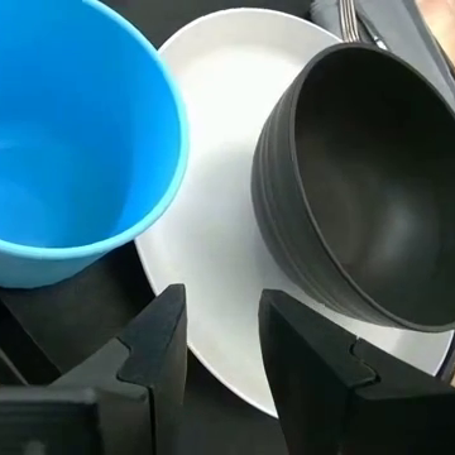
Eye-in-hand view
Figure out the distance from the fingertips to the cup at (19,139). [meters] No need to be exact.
0.13 m
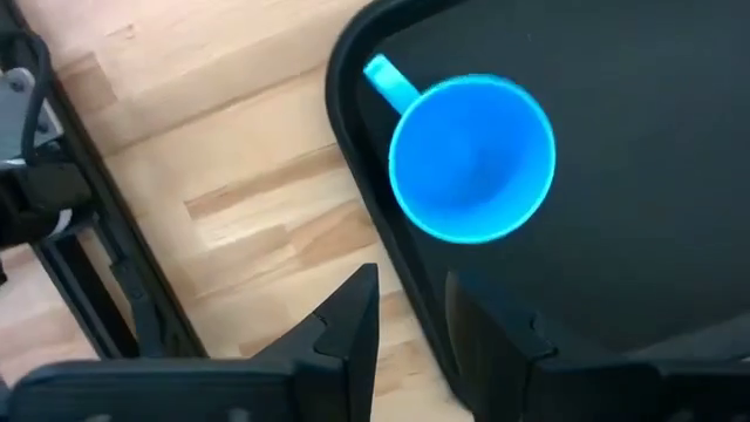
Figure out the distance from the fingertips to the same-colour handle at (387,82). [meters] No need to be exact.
0.13 m
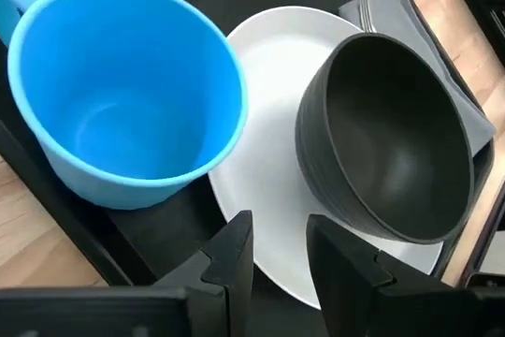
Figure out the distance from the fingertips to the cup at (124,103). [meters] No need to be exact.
0.13 m
